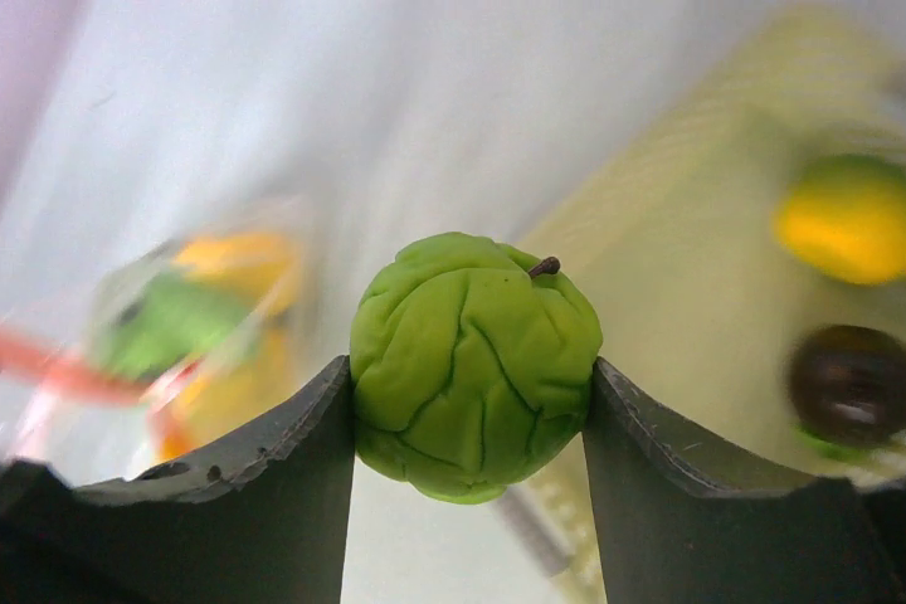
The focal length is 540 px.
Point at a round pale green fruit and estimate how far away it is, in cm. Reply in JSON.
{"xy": [477, 330], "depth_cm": 12.4}
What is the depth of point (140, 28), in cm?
56.9
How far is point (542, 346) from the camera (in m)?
0.12
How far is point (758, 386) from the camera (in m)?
0.33
